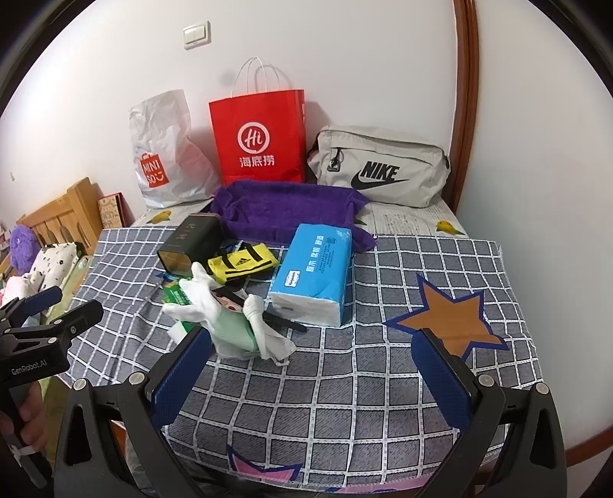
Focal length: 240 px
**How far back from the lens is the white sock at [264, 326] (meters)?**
around 0.278 m

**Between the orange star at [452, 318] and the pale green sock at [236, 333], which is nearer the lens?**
the pale green sock

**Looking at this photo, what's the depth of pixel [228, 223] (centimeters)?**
around 43.8 cm

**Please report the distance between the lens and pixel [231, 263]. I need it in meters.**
around 0.379 m

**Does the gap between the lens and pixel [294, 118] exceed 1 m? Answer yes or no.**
no

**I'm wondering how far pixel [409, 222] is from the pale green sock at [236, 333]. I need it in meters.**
around 0.427 m

